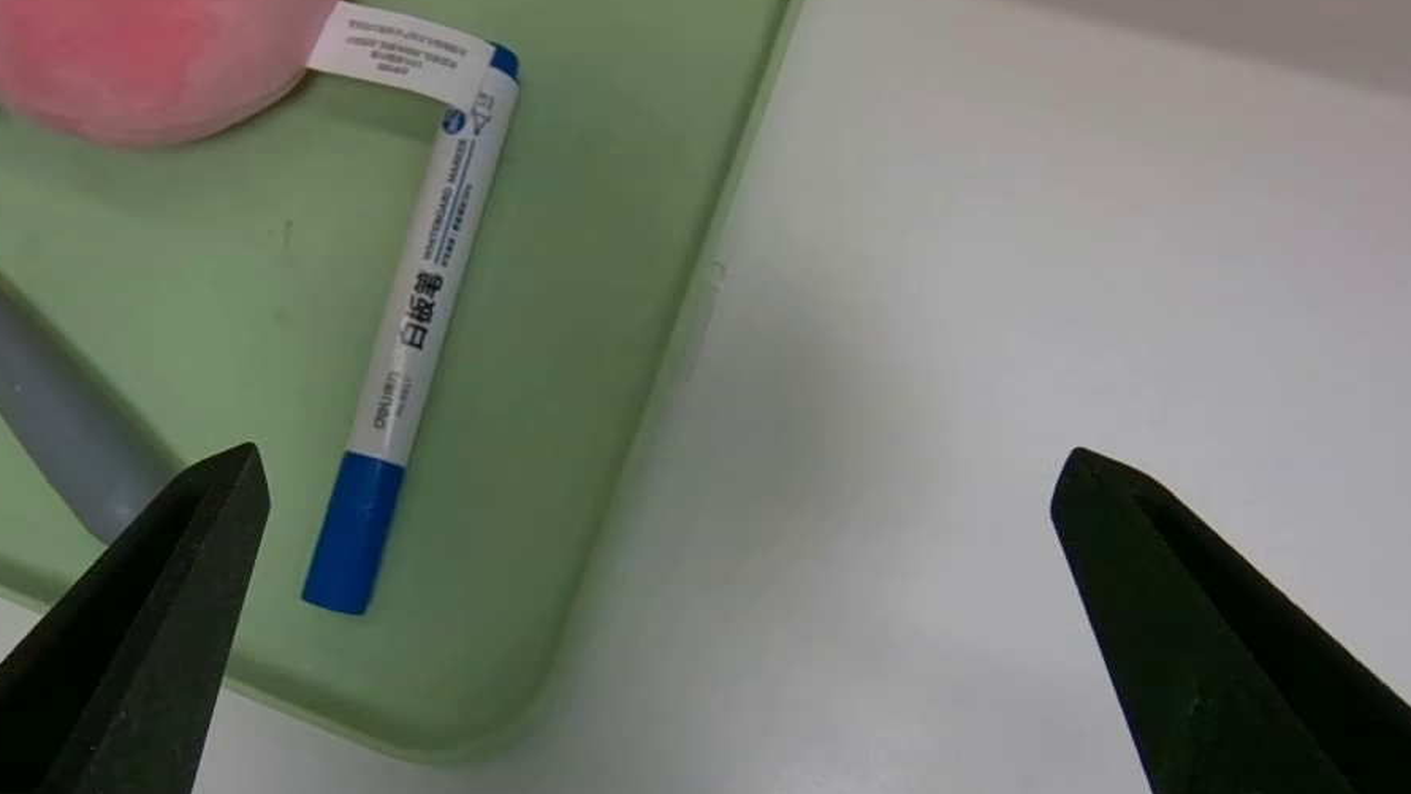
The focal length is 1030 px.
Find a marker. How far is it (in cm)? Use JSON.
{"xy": [471, 130], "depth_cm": 25.0}
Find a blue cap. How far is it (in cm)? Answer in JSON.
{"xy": [372, 479], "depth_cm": 24.9}
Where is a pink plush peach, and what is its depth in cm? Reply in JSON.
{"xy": [133, 43], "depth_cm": 21.8}
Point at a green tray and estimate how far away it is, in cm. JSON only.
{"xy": [203, 254], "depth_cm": 27.4}
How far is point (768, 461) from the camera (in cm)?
25.2
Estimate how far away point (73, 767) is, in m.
0.07
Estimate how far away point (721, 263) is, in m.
0.26
